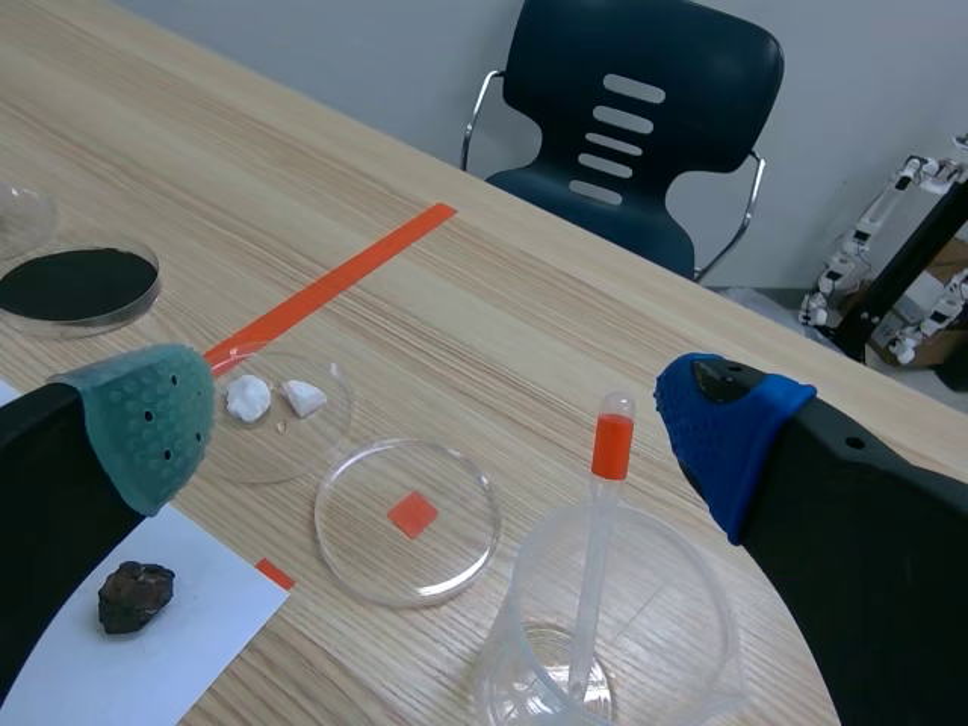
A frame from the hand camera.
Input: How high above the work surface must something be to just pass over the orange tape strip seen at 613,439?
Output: approximately 12.9 centimetres
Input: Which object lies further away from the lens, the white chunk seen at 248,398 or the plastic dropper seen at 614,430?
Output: the white chunk
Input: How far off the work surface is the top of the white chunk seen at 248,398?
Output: approximately 1.5 centimetres
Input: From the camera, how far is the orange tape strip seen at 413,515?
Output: approximately 30.1 centimetres
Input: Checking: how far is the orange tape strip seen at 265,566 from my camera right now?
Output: approximately 26.7 centimetres
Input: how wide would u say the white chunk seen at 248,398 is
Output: approximately 2.2 centimetres
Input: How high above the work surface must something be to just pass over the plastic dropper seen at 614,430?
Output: approximately 13.0 centimetres
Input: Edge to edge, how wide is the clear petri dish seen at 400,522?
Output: approximately 9.2 centimetres
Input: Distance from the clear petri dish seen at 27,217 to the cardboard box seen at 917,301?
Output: approximately 194.5 centimetres
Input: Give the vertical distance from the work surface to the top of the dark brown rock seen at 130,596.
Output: approximately 2.0 centimetres
